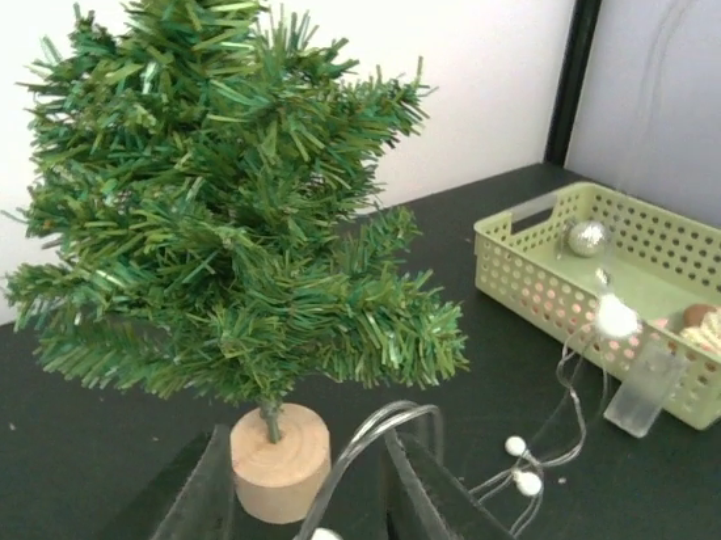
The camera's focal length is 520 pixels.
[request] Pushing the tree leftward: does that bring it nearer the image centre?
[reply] no
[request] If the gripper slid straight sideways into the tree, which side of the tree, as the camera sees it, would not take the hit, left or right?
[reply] left
